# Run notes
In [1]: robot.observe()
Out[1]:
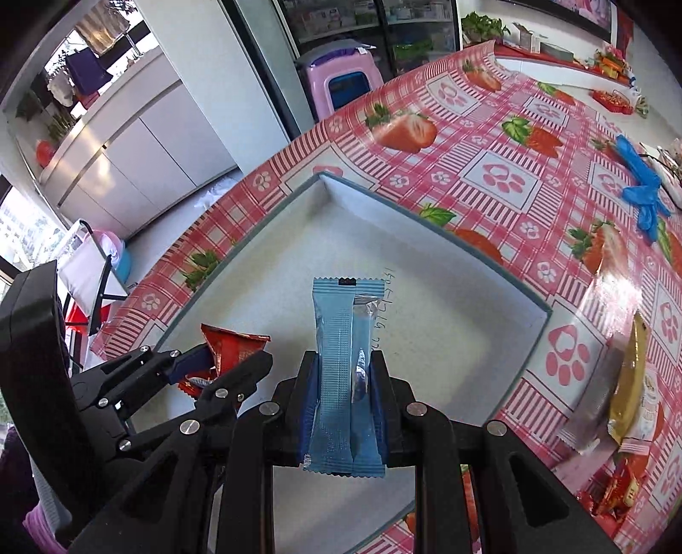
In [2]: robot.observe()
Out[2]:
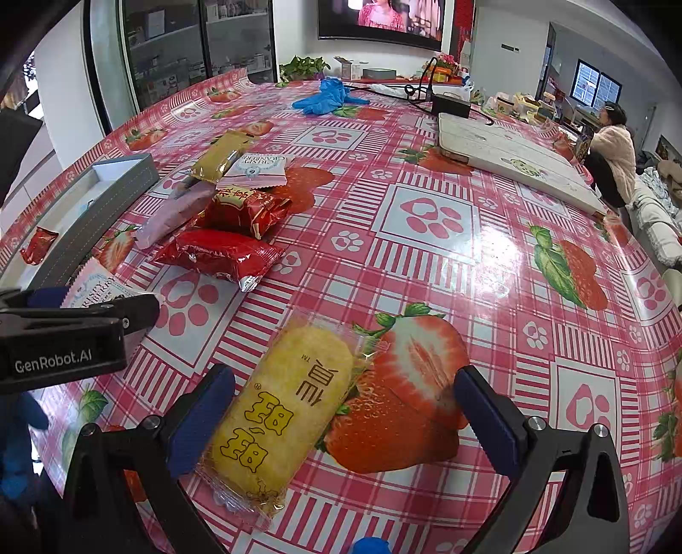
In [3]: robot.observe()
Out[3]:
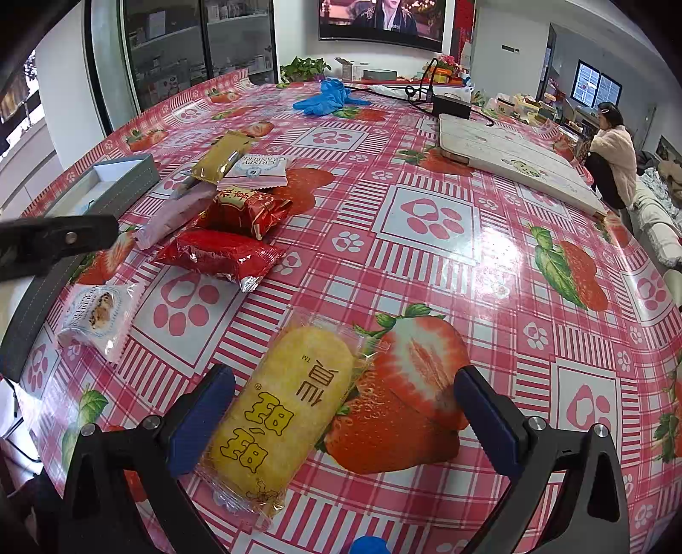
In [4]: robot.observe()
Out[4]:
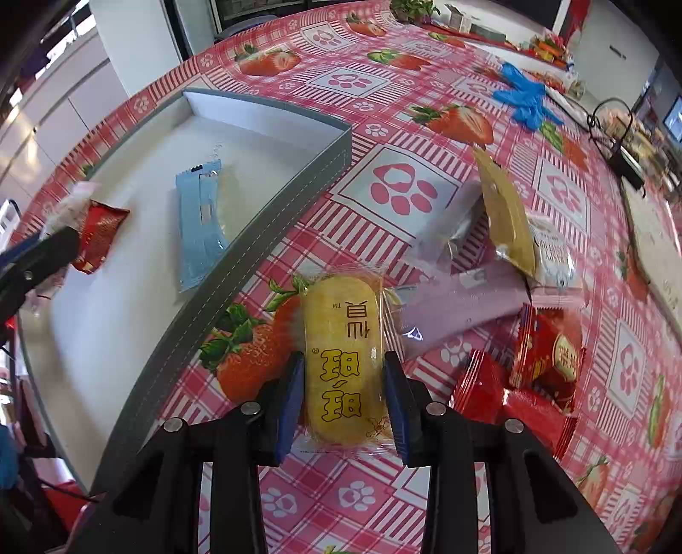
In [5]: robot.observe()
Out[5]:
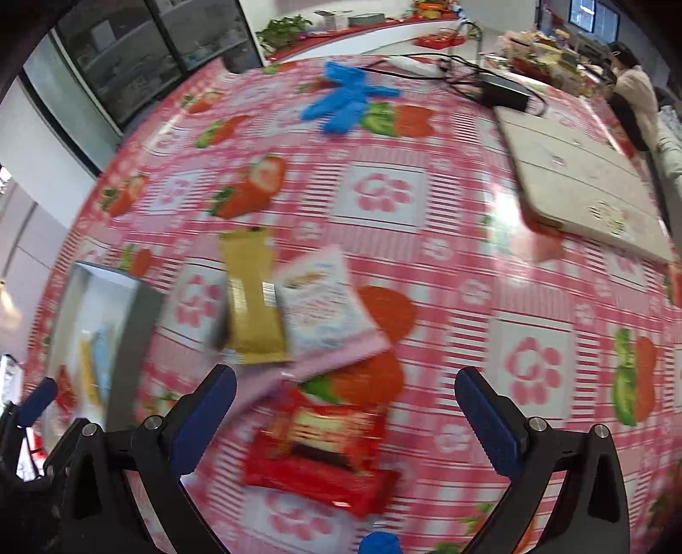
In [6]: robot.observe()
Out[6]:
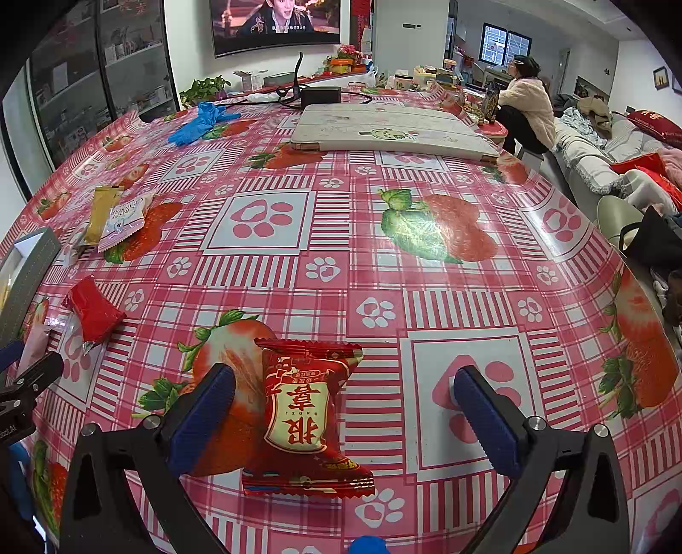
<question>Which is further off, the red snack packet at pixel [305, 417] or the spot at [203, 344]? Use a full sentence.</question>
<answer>Checking the red snack packet at pixel [305, 417] against the spot at [203, 344], the farther from the camera turns out to be the spot at [203, 344].</answer>
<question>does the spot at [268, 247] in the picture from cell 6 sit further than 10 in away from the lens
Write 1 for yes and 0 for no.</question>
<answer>0</answer>
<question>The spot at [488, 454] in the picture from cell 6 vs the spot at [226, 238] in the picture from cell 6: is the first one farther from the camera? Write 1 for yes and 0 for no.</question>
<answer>0</answer>
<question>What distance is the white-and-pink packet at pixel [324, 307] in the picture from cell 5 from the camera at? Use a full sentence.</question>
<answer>The distance from the camera to the white-and-pink packet at pixel [324, 307] in the picture from cell 5 comes out to 5.9 in.</answer>
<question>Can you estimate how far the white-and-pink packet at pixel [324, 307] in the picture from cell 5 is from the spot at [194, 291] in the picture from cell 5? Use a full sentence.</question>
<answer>The straight-line distance between the spot at [194, 291] in the picture from cell 5 and the white-and-pink packet at pixel [324, 307] in the picture from cell 5 is 4.8 in.</answer>
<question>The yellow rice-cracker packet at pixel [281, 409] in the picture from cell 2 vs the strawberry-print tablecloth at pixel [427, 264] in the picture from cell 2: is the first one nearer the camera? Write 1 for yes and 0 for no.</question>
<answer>1</answer>
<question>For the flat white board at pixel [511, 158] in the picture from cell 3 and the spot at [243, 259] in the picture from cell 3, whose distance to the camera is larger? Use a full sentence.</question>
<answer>As for the flat white board at pixel [511, 158] in the picture from cell 3 and the spot at [243, 259] in the picture from cell 3, the farther away is the flat white board at pixel [511, 158] in the picture from cell 3.</answer>
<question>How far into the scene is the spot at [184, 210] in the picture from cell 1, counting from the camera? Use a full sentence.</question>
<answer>From where the picture was taken, the spot at [184, 210] in the picture from cell 1 is about 48.2 in away.</answer>
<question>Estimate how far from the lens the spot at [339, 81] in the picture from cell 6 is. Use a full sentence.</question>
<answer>From where the picture was taken, the spot at [339, 81] in the picture from cell 6 is about 90.3 in away.</answer>
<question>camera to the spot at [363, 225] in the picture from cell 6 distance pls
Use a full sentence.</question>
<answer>Looking through the camera, the spot at [363, 225] in the picture from cell 6 is about 6.8 in away.</answer>
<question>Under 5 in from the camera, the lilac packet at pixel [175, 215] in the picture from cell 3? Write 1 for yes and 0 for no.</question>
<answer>0</answer>
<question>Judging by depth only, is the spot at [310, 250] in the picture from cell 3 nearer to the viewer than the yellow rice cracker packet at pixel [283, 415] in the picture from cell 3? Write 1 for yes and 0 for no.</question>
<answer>0</answer>
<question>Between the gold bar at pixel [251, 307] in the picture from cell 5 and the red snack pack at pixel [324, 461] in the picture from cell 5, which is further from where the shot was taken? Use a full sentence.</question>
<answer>Between the red snack pack at pixel [324, 461] in the picture from cell 5 and the gold bar at pixel [251, 307] in the picture from cell 5, the object deeper in the scene is the gold bar.</answer>
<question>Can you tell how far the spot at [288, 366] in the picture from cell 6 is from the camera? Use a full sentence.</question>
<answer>From the lens, the spot at [288, 366] in the picture from cell 6 is about 3.8 in away.</answer>
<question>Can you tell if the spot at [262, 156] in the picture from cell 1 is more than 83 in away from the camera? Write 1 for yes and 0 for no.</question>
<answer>0</answer>
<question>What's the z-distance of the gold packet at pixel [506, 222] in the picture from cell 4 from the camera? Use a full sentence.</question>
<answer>Seen from the camera, the gold packet at pixel [506, 222] in the picture from cell 4 lies at a depth of 4.9 in.</answer>
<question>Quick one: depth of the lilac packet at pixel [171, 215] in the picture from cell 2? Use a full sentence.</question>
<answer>The estimated depth of the lilac packet at pixel [171, 215] in the picture from cell 2 from the camera is 6.4 in.</answer>
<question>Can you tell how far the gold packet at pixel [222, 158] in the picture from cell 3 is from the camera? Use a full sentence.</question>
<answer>Relative to the camera, the gold packet at pixel [222, 158] in the picture from cell 3 sits at a depth of 7.6 in.</answer>
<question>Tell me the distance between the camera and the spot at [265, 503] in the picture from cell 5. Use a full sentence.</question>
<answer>The camera depth at the spot at [265, 503] in the picture from cell 5 is 4.9 in.</answer>
